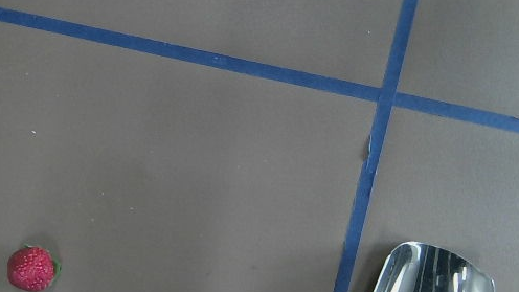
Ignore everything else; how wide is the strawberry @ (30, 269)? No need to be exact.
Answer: The strawberry @ (30, 269): about 3 centimeters.
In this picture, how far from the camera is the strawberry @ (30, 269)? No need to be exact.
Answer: The camera is 33 centimeters from the strawberry @ (30, 269).
